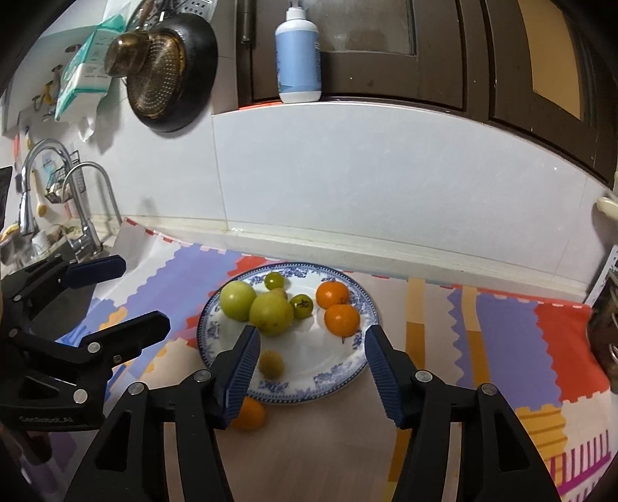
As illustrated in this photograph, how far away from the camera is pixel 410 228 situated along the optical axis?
12.05 inches

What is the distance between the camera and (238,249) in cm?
40.3

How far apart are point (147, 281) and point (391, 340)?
40.7cm

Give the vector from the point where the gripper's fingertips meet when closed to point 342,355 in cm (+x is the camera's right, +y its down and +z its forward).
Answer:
(3.0, 5.9, 10.9)

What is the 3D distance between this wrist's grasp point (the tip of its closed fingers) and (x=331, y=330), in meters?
0.135

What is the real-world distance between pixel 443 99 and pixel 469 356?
1.139ft

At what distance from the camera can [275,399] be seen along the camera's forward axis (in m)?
0.193

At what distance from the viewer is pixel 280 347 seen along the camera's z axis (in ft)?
0.834

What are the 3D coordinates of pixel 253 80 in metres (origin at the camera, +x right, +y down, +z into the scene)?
(-0.098, -0.309, 0.299)

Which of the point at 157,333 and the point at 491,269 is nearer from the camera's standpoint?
the point at 157,333

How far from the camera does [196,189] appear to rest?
1.238 feet

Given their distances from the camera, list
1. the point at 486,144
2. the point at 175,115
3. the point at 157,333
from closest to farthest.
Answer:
the point at 157,333 < the point at 486,144 < the point at 175,115

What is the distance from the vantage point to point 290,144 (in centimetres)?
28.8

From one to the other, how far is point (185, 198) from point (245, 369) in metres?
0.412

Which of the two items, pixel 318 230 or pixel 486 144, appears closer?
pixel 486 144

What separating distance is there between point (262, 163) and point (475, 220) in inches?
12.26

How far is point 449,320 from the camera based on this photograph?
27.5cm

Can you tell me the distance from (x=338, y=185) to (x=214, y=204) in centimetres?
22.3

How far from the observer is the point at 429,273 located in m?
0.316

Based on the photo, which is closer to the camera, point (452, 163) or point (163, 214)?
point (452, 163)

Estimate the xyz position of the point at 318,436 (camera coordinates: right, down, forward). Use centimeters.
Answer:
(0.6, 15.1, 17.2)

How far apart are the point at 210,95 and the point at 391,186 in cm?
29.9

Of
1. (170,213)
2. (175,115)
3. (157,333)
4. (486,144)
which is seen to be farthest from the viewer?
(170,213)

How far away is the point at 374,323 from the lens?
26.6 centimetres

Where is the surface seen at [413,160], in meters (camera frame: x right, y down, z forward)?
(0.123, -0.130, 0.253)

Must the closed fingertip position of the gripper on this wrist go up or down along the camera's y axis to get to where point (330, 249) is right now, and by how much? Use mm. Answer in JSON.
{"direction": "up", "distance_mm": 61}

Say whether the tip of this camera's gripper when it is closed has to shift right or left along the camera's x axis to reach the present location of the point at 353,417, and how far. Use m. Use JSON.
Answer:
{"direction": "right", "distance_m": 0.037}
